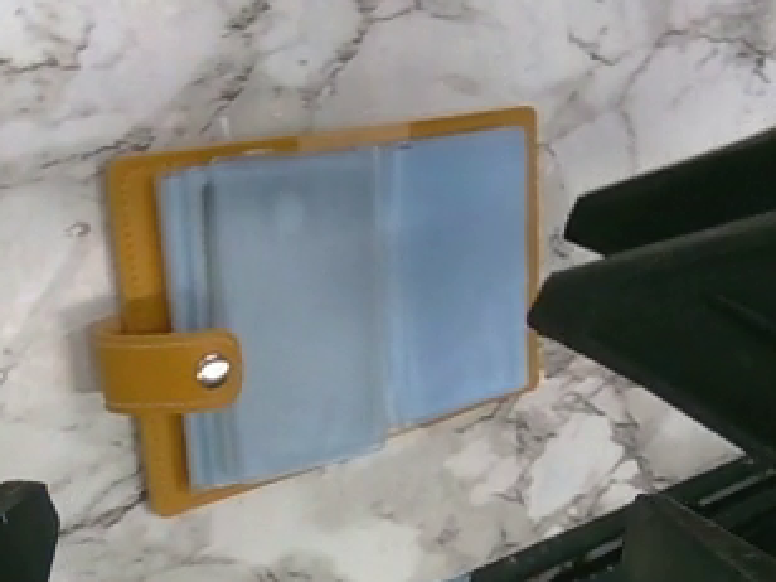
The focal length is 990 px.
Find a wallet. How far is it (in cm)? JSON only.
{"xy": [326, 293], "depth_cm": 29.7}
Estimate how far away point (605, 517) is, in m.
0.44
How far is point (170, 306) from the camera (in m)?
0.27
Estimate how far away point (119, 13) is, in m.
0.25
